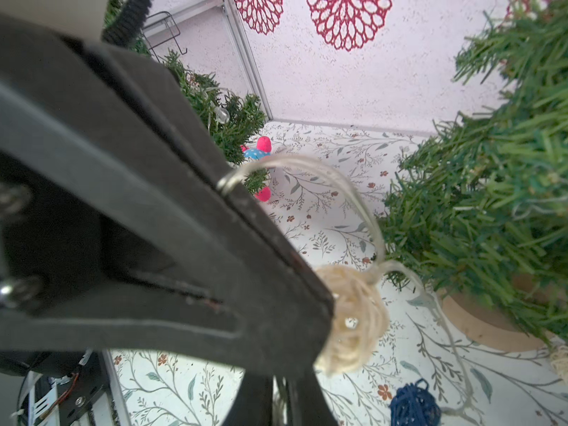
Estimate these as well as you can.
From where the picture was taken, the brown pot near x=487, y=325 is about 10 inches away.
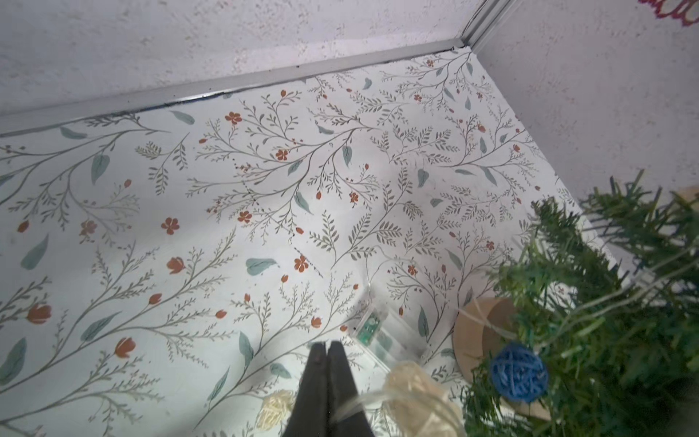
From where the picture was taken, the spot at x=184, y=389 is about 8 inches away.
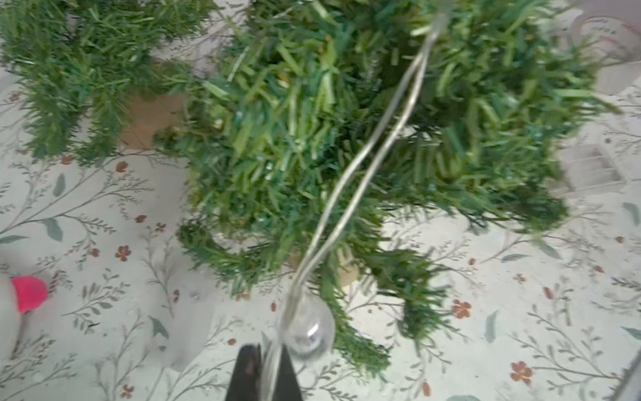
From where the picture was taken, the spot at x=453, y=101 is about 6 inches away.
